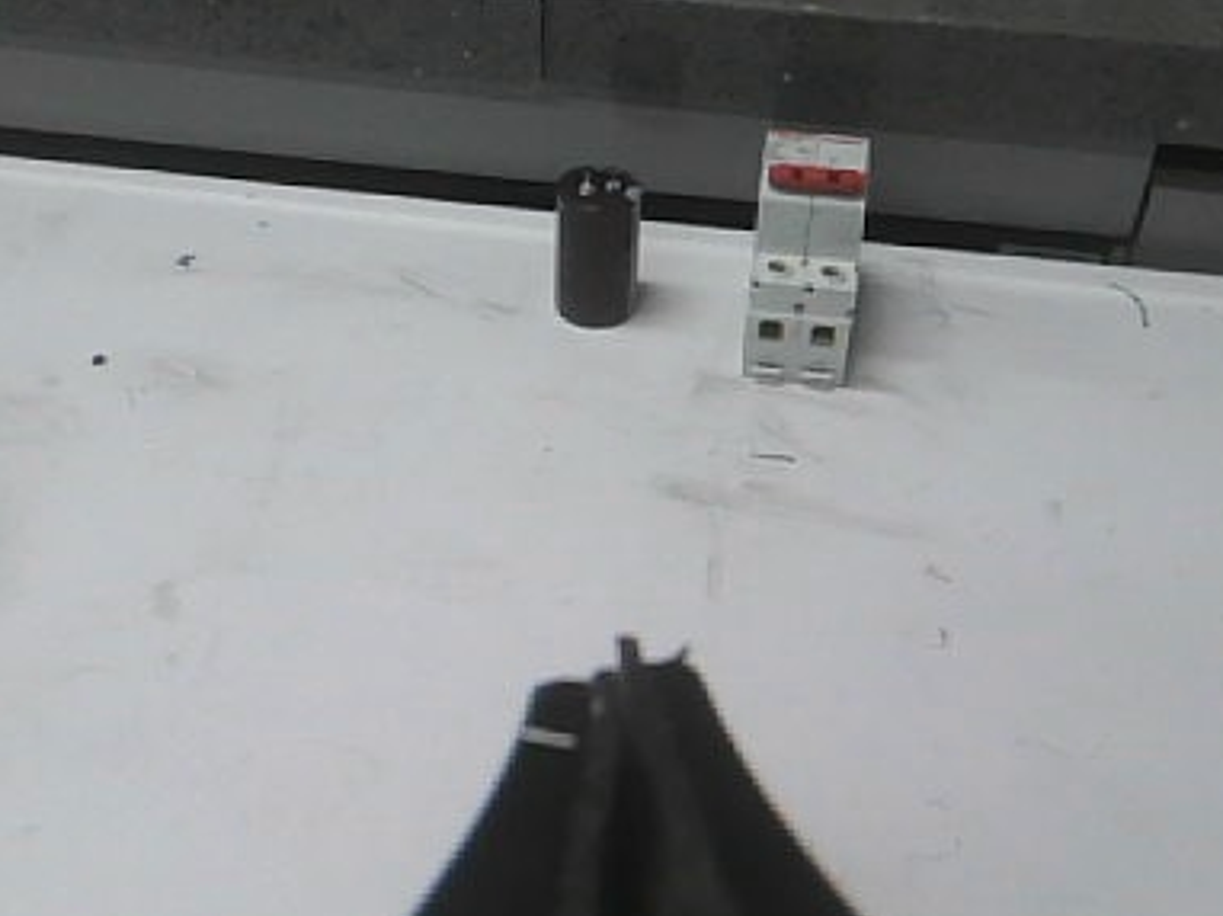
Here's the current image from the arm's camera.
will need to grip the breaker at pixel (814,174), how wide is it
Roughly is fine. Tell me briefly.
I'd estimate 0.03 metres.
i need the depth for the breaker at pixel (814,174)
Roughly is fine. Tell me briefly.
Somewhere near 0.51 metres.
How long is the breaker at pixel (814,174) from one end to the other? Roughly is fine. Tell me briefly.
I make the breaker at pixel (814,174) about 0.08 metres.
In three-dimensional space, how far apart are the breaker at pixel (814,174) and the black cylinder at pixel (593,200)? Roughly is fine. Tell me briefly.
Close to 0.08 metres.
